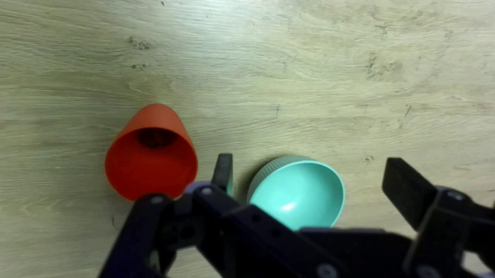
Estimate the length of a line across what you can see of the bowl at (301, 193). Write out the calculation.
Real span ≈ 15.0 cm
Edge pixels: (261, 168), (339, 215)
Span in the image = √((339 - 261)² + (215 - 168)²) = 91 px
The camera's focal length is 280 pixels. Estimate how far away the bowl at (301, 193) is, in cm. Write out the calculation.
Distance = focal length × real span / span in the image = 280 × 15.0 / 91 = 46.2 cm
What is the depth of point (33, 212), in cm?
39.0
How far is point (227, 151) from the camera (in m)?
0.435
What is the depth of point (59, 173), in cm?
38.1
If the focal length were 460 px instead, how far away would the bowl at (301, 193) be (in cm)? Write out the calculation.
Distance = focal length × real span / span in the image = 460 × 15.0 / 91 = 75.8 cm
